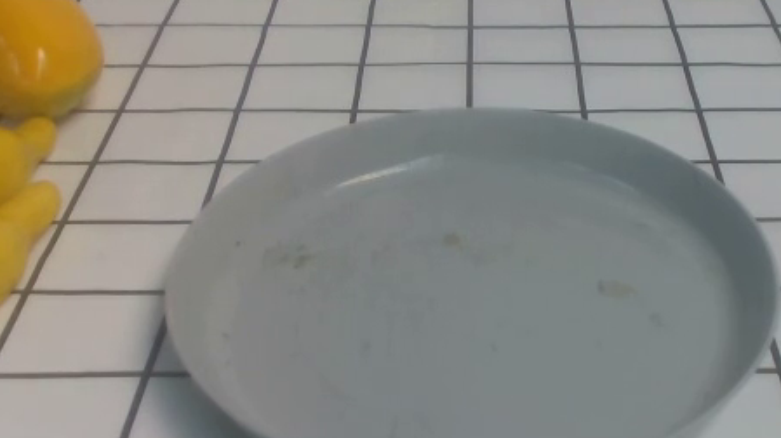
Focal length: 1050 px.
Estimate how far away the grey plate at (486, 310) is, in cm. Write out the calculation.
True size ≈ 18.9 cm
Edges: (167, 308), (776, 308)
Apparent size = 776 - 167 = 609 px
Distance from the camera = focal length * true size / apparent size = 1050 * 18.9 / 609 = 32.6 cm
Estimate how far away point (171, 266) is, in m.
0.337
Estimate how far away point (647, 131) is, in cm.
44.7
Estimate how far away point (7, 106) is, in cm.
42.7
